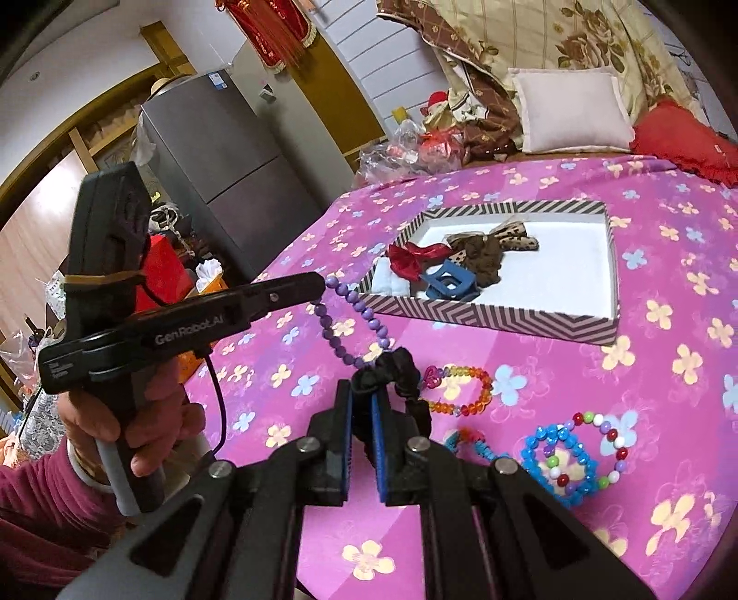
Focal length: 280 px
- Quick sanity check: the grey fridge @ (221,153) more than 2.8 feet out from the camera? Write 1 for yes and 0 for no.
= 1
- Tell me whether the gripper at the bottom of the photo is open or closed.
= The gripper is nearly closed, with its jaws pinched around something black.
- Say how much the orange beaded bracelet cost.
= I can't tell what it cost from the photo.
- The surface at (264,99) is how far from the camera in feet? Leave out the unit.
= 4.6
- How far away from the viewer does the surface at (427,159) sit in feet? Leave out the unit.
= 2.8
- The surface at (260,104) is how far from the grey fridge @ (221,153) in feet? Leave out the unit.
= 2.3
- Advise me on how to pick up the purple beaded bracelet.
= Grip it gently by a few beads and lift it slowly so that the string isn't overstretched.
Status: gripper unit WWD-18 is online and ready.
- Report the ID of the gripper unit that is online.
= The gripper unit that is online is WWD-18.
